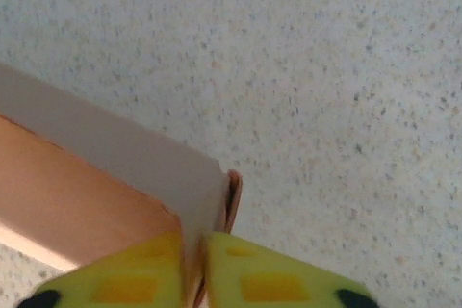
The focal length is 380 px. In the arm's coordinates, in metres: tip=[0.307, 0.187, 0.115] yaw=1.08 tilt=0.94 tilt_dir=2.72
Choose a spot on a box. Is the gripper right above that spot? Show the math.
Box: pixel (25, 156)
Spot straight below the gripper: (215, 279)
Offset right in the image ≈ -0.044 m
Offset up in the image ≈ 0.023 m
Image right, in the arm's axes = (cos(yaw), sin(yaw)) = (cos(1.08), sin(1.08)) = (0.471, 0.882)
Image up, in the arm's axes = (-sin(yaw), cos(yaw)) = (-0.882, 0.471)
Move = offset right · image right + offset up · image up = -0.044 · (0.471, 0.882) + 0.023 · (-0.882, 0.471) = (-0.041, -0.028) m
Target = tip + move = (0.307, 0.187) + (-0.041, -0.028) = (0.266, 0.159) m
Distance to move = √((-0.041)² + (-0.028)²) = 0.050 m
Lined up (within 0.02 m)? 0.050 ≥ 0.02, so no
